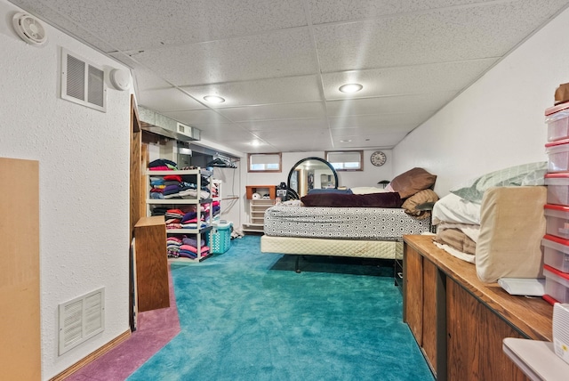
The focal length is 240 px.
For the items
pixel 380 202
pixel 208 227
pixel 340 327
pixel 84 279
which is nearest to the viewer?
pixel 84 279

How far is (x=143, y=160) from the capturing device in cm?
344

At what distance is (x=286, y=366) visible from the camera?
4.81 ft

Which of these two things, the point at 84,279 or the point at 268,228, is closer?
the point at 84,279

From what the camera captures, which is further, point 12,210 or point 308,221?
point 308,221

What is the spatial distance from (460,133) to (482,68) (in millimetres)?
580

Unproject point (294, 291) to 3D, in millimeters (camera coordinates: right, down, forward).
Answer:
(108, 1068, 2527)

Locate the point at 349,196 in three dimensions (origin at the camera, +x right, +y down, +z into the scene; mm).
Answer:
(862, 76, 3148)

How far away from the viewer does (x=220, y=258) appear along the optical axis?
3.78 metres

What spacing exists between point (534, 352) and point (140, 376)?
5.89 feet

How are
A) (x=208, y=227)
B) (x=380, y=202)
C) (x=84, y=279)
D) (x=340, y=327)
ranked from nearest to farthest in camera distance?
(x=84, y=279)
(x=340, y=327)
(x=380, y=202)
(x=208, y=227)

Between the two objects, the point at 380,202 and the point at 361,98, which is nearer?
the point at 361,98

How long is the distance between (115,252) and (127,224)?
0.69 feet

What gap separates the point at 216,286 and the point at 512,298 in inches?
99.8

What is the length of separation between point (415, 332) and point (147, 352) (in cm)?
186

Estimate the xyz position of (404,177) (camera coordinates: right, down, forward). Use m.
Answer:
(1.63, -0.18, 3.25)

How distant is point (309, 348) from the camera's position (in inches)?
64.0

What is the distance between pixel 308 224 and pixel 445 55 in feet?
6.94

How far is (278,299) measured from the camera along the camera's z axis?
2346 mm

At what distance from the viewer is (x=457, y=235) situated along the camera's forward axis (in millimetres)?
1369

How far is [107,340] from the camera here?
5.34 ft

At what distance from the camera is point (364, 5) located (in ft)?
3.61

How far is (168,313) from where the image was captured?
2.13 metres
